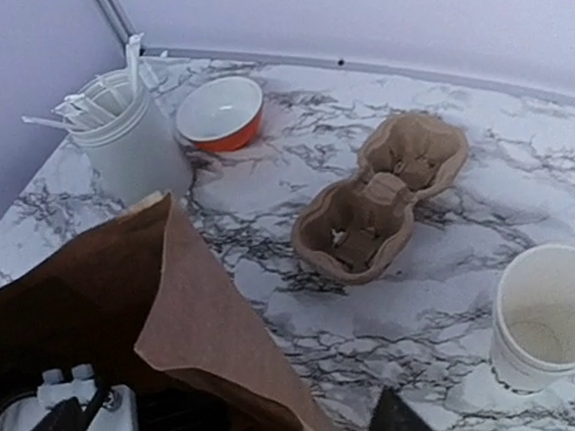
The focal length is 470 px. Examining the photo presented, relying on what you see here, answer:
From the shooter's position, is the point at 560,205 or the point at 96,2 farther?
the point at 96,2

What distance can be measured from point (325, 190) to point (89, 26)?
0.602 metres

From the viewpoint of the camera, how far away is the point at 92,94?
0.477m

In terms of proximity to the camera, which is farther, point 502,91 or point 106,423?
point 502,91

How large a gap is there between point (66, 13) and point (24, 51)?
11.4cm

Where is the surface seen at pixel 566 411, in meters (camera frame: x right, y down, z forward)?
(0.243, 0.168, 0.338)

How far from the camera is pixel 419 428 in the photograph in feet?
0.269

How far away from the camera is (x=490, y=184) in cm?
48.8

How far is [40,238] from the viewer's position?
609 millimetres

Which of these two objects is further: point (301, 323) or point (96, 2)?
point (96, 2)

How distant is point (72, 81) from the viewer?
2.565ft

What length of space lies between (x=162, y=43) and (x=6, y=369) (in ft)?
2.573

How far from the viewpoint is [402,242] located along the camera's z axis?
0.420 m

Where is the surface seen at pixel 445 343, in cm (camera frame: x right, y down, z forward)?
(14.4, 11.6, 40.5)

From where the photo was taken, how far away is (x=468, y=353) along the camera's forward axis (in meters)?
0.394

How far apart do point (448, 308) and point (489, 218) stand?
10.9 cm

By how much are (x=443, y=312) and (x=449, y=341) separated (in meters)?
0.029

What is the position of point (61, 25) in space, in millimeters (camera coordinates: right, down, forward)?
(-396, -337, 723)

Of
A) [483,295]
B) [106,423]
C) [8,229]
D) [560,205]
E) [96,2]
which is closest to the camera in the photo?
[106,423]

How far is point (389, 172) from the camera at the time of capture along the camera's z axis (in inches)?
20.43

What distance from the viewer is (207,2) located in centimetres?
71.0

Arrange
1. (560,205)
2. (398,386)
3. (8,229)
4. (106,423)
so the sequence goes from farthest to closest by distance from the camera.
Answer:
(8,229) > (560,205) > (398,386) > (106,423)

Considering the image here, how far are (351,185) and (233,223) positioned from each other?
0.485ft
